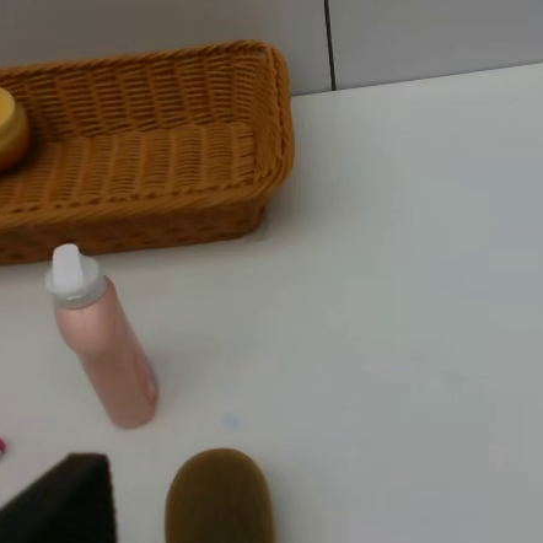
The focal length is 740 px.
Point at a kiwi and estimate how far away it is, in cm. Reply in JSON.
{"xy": [219, 517], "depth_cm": 36.5}
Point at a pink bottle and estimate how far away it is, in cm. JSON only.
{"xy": [105, 350], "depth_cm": 38.8}
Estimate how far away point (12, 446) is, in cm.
44.3
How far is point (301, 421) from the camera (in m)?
0.437
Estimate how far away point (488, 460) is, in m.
0.410
